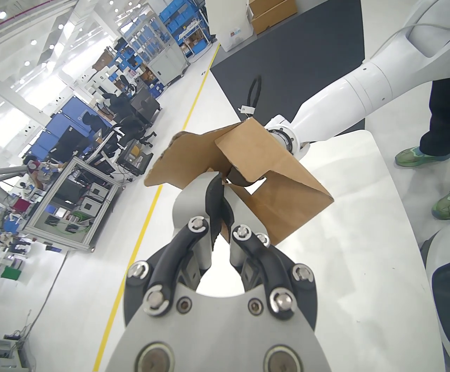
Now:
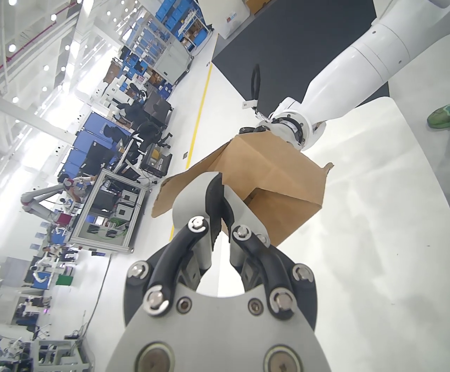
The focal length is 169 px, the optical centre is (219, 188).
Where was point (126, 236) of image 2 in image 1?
[88, 233]
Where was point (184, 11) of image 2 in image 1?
[188, 18]
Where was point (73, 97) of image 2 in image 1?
[56, 78]
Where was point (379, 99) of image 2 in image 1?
[358, 132]
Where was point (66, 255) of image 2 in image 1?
[16, 246]
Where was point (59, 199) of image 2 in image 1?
[19, 183]
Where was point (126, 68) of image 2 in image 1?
[118, 59]
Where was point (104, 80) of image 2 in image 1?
[93, 67]
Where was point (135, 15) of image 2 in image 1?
[139, 11]
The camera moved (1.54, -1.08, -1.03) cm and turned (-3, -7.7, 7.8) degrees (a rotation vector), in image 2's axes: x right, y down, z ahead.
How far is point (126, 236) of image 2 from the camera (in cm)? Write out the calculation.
Same point in image 1: (88, 233)
Lens distortion: too large to triangulate
Depth ~ 276.9 cm
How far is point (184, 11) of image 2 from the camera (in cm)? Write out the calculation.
Same point in image 1: (188, 18)
Lens distortion: too large to triangulate
Depth ~ 508.0 cm
